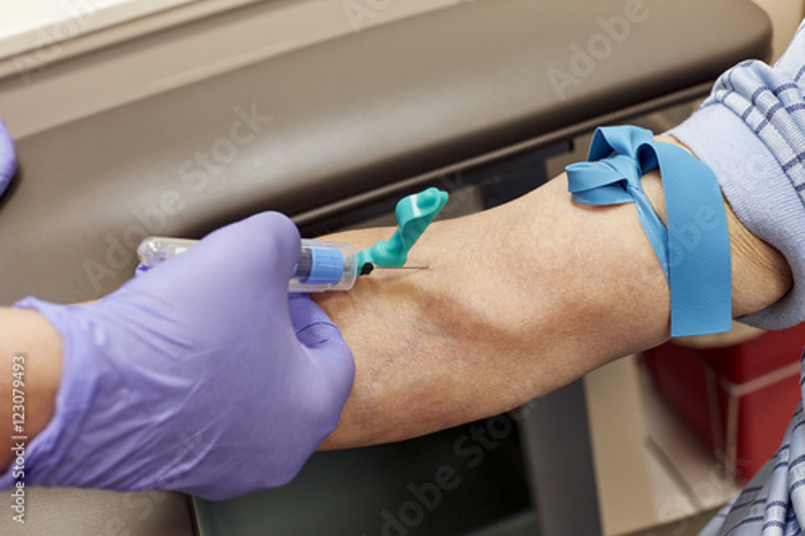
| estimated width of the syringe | 22 mm |
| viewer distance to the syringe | 453 mm |
